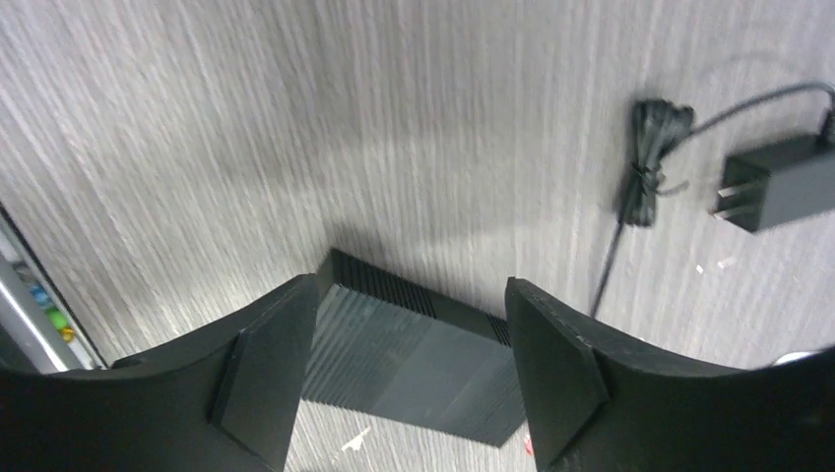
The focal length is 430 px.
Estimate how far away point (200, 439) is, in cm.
7.3
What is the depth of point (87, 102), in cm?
14.6
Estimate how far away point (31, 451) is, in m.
0.046
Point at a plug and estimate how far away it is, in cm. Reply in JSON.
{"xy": [778, 177], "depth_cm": 19.4}
